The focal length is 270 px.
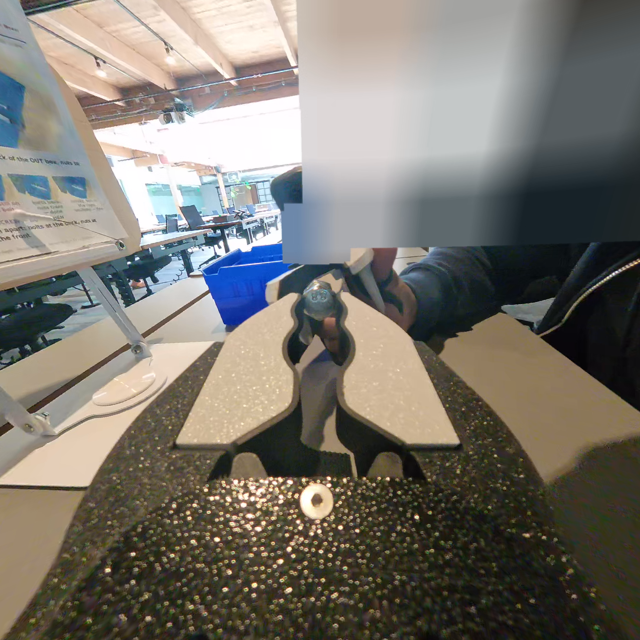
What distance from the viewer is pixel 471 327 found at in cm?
36.1

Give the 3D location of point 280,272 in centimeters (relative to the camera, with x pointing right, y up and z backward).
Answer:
(-6.1, 7.4, -41.6)

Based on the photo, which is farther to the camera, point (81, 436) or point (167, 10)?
point (167, 10)

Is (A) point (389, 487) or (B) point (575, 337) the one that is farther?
(B) point (575, 337)

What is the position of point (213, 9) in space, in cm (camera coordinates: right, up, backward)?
(-143.3, 419.1, -362.4)

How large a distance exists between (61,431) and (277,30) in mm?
6050

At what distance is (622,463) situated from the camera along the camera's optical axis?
18.0cm

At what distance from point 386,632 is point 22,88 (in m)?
0.485

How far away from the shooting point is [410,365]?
0.083 m

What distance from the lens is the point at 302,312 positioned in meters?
0.124

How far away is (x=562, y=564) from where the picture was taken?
45 millimetres

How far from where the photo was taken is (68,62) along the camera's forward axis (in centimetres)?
415.7

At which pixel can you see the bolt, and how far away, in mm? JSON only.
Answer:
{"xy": [318, 304], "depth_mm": 137}

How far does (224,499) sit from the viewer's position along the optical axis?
4.9 centimetres

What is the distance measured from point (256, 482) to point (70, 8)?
5.844 m

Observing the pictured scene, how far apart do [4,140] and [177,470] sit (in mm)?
395

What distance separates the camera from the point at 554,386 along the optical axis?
0.825ft

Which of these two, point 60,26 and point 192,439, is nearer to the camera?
point 192,439
